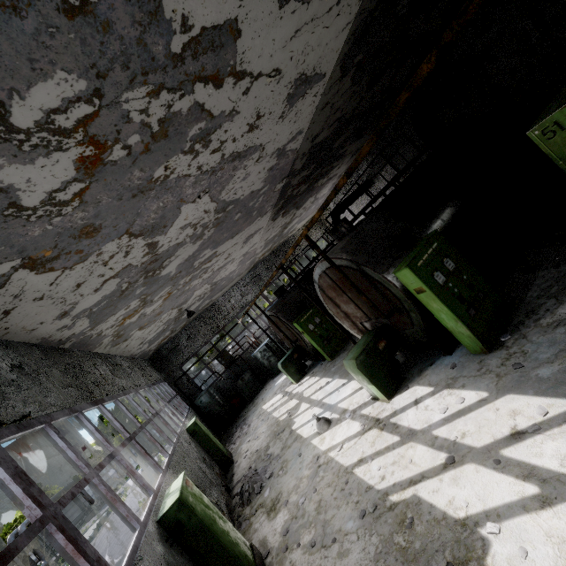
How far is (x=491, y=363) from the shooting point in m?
5.53

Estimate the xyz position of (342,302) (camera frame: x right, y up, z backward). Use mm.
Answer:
(1801, -574, -8539)

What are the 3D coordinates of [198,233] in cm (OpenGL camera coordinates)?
(-258, 150, -866)

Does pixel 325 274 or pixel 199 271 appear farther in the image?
pixel 199 271

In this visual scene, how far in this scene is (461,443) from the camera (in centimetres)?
466

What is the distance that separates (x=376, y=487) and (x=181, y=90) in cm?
740

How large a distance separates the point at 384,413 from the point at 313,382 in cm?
597

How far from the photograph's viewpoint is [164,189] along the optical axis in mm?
5574

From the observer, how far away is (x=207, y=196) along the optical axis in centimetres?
719

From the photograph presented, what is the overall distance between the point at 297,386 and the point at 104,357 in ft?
27.5

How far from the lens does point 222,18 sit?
364 centimetres

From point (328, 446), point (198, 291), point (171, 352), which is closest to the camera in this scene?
point (328, 446)

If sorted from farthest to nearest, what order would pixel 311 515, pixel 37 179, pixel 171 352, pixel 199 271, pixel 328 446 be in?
1. pixel 171 352
2. pixel 199 271
3. pixel 328 446
4. pixel 311 515
5. pixel 37 179

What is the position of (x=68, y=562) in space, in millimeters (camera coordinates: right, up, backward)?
(-2418, -3147, -3191)

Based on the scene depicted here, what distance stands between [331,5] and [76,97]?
4692 millimetres

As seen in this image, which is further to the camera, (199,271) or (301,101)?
(199,271)

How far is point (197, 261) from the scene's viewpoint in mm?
10680

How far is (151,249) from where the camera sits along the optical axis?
23.5ft

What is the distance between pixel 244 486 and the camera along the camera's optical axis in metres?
8.99

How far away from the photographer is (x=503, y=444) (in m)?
4.12

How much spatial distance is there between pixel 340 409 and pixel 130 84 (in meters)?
9.03

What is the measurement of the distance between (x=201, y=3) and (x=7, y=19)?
1992 mm
